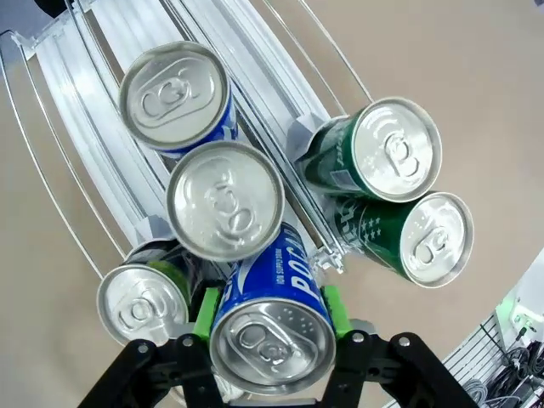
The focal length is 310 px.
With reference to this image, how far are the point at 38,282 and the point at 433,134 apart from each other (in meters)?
0.371

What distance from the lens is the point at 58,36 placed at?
0.228m

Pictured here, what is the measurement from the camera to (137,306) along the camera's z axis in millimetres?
145

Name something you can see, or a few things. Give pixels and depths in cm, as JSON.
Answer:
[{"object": "blue-and-white can", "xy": [272, 332], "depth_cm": 10.6}]

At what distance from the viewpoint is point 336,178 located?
6.60 inches

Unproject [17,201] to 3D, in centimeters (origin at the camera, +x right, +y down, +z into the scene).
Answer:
(-27.1, -0.5, 24.2)

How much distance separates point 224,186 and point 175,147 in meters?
0.032

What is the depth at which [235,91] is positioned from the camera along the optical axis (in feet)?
0.850

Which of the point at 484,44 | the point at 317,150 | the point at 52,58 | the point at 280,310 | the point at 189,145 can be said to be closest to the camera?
the point at 280,310

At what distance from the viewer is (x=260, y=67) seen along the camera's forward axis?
0.260 meters

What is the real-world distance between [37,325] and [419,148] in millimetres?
394

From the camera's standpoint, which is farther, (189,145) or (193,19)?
(193,19)

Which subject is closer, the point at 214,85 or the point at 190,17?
the point at 214,85

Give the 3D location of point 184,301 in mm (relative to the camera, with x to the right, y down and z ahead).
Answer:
(-45, 48, 145)

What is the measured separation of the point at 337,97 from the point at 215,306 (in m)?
0.227

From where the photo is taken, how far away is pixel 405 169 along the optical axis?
141 mm

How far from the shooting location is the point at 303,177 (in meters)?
0.253

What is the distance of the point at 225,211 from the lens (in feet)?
0.367
